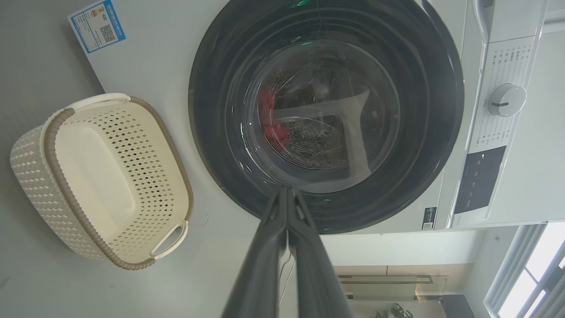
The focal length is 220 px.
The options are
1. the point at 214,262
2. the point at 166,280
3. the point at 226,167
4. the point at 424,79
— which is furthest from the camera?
the point at 214,262

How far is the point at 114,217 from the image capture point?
1.376ft

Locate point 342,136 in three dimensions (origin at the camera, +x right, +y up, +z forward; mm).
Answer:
(120, 38, 432)

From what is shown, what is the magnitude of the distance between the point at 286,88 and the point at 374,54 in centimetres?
16.7

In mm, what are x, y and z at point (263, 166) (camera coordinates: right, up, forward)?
(-39, -23, 431)

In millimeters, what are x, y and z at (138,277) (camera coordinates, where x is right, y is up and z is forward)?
(-318, -269, 460)

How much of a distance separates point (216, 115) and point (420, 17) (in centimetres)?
33.0

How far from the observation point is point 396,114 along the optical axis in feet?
1.210

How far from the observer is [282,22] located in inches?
12.14

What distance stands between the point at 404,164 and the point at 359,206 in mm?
113

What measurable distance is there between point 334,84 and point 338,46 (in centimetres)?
7.1

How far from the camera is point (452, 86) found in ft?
0.991

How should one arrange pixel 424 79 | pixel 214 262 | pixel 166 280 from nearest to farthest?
pixel 424 79
pixel 166 280
pixel 214 262

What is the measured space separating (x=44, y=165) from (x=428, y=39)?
495mm

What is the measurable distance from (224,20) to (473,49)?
1.143ft

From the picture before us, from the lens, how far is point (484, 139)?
0.327m

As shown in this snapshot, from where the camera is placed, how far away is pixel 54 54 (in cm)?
35.0

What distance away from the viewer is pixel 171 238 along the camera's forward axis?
0.453 meters

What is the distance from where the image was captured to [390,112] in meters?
0.373

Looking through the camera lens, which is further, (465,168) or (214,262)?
(214,262)

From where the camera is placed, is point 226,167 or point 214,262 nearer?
point 226,167

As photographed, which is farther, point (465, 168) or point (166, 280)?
point (166, 280)

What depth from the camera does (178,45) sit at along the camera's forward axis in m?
0.343
